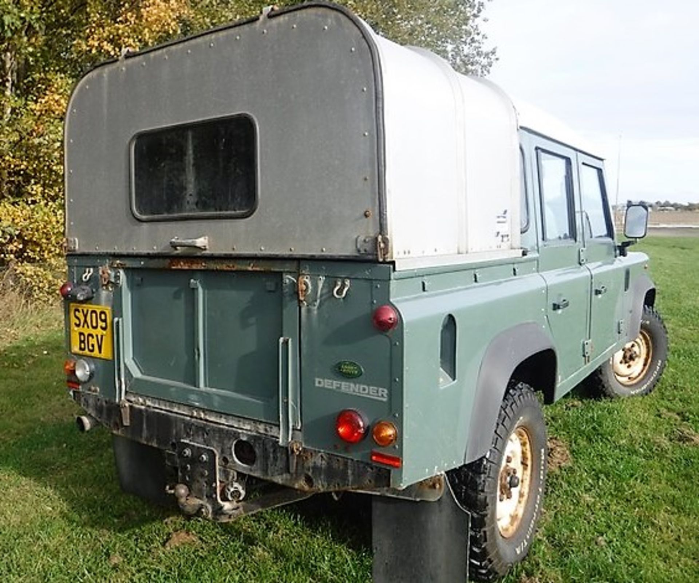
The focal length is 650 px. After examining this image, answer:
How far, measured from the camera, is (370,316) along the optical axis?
7.97 feet

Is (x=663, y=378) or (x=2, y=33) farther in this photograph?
(x=2, y=33)

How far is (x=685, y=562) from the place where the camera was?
3322 millimetres

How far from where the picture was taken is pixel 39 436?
5223mm

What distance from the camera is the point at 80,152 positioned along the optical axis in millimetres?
3555

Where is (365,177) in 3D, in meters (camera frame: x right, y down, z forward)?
(0.06, -0.43, 2.45)

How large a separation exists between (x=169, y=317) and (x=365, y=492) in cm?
131

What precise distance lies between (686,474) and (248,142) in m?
3.61

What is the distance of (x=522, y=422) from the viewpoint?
10.8 ft

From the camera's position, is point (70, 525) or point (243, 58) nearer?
point (243, 58)

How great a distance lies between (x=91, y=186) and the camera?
11.5ft

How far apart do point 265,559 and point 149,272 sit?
1562 mm

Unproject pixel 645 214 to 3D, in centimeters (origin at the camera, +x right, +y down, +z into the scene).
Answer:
(238, -62, 526)

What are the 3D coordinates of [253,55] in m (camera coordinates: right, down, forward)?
(-0.40, -1.00, 2.77)

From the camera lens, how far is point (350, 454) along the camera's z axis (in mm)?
2531

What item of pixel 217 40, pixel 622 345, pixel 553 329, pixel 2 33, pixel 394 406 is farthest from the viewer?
pixel 2 33

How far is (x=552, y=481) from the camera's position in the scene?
4215mm

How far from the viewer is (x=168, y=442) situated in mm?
3143

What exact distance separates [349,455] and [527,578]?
1.34 meters

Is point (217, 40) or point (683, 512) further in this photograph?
point (683, 512)

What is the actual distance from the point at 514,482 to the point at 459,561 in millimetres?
658

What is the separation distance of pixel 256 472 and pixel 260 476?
31 mm

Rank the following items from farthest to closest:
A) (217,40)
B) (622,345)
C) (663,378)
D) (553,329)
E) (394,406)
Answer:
1. (663,378)
2. (622,345)
3. (553,329)
4. (217,40)
5. (394,406)
